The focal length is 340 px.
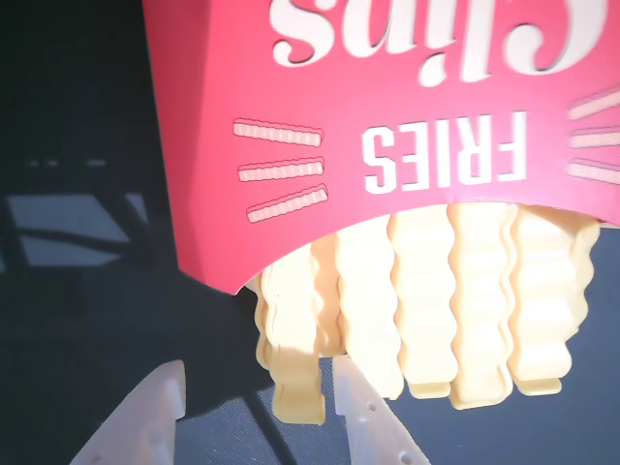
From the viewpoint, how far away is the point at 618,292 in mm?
127

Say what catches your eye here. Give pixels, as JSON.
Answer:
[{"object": "fry", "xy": [292, 359]}]
